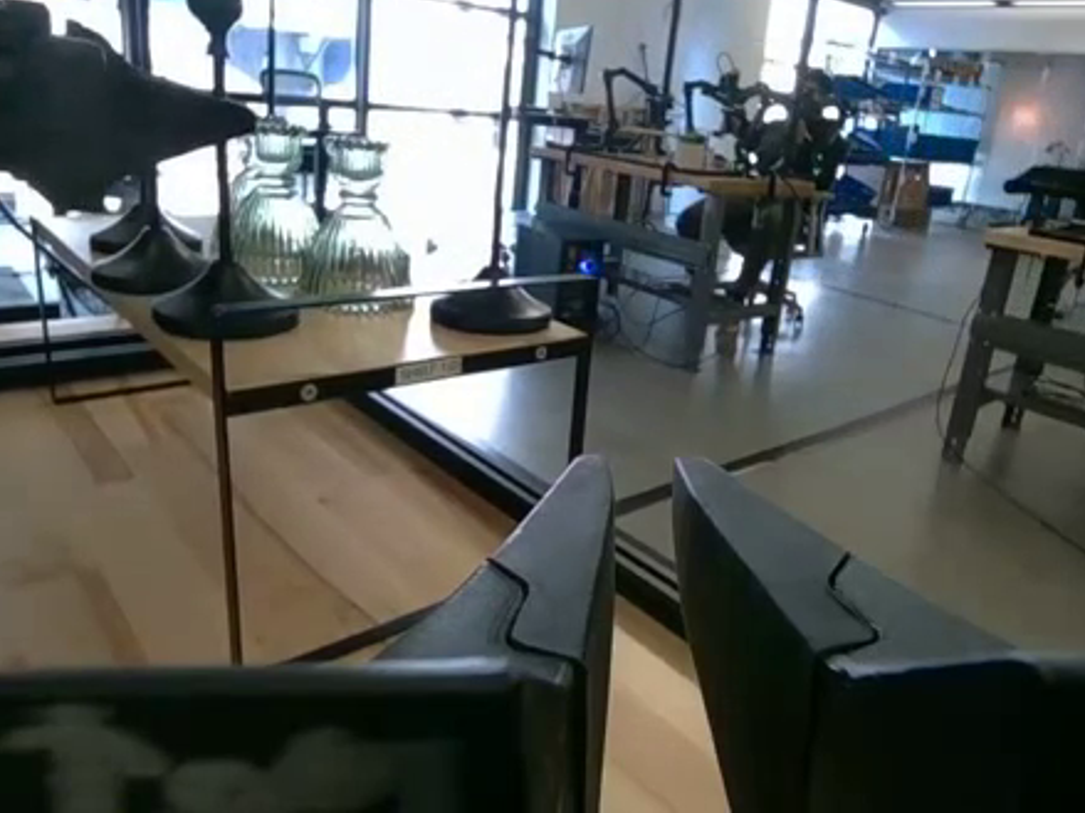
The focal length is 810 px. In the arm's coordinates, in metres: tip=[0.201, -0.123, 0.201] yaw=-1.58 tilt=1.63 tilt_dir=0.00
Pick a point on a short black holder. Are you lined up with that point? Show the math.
Short black holder: pixel (186, 317)
Going straight down, the gripper lands: below the image
Error right in the image ≈ -0.197 m
Error up in the image ≈ 0.273 m
Image right, in the arm's axes = (cos(yaw), sin(yaw)) = (cos(-1.58), sin(-1.58)) = (-0.009, -1.000)
Image up, in the arm's axes = (-sin(yaw), cos(yaw)) = (1.000, -0.009)
Move = error right × image right + error up × image up = -0.197 × (-0.009, -1.000) + 0.273 × (1.000, -0.009) = (0.275, 0.195) m
Target = tip + move = (0.201, -0.123) + (0.275, 0.195) = (0.476, 0.072) m
Length of the move = √(0.275² + 0.195²) = 0.337 m
Lined up (within 0.02 m)? 0.337 ≥ 0.02, so no
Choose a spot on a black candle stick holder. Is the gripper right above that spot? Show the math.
Black candle stick holder: pixel (154, 265)
Going straight down, the gripper lands: below the image
Error right in the image ≈ -0.246 m
Error up in the image ≈ 0.341 m
Image right, in the arm's axes = (cos(yaw), sin(yaw)) = (cos(-1.58), sin(-1.58)) = (-0.009, -1.000)
Image up, in the arm's axes = (-sin(yaw), cos(yaw)) = (1.000, -0.009)
Move = error right × image right + error up × image up = -0.246 × (-0.009, -1.000) + 0.341 × (1.000, -0.009) = (0.343, 0.243) m
Target = tip + move = (0.201, -0.123) + (0.343, 0.243) = (0.544, 0.120) m
Length of the move = √(0.343² + 0.243²) = 0.420 m
Lined up (within 0.02 m)? 0.420 ≥ 0.02, so no
